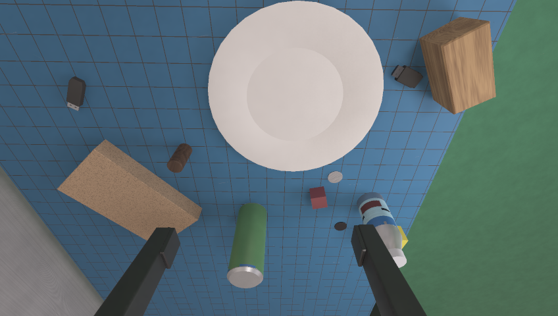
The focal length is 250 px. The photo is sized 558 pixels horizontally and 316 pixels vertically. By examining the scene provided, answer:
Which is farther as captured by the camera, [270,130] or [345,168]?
[345,168]

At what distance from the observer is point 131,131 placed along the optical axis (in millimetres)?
372

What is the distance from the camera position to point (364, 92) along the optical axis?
32.6cm

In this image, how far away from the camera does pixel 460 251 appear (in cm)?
177.7

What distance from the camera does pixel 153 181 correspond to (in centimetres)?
40.8

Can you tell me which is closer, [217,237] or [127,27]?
[127,27]

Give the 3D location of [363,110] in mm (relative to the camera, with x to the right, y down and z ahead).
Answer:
(116, -65, 339)

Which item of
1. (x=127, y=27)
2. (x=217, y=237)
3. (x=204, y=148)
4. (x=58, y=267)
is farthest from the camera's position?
(x=58, y=267)

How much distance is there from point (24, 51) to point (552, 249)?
9.229ft

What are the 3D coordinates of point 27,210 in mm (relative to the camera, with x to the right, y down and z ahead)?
(-491, 102, 482)

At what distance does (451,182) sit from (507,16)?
1.38 meters

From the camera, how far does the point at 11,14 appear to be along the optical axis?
0.941ft

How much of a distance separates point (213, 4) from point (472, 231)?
2.05 metres

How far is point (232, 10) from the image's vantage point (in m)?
0.28

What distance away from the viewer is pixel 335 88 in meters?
0.33

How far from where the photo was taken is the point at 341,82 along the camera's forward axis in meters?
0.33

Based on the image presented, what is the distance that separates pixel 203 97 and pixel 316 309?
640 millimetres
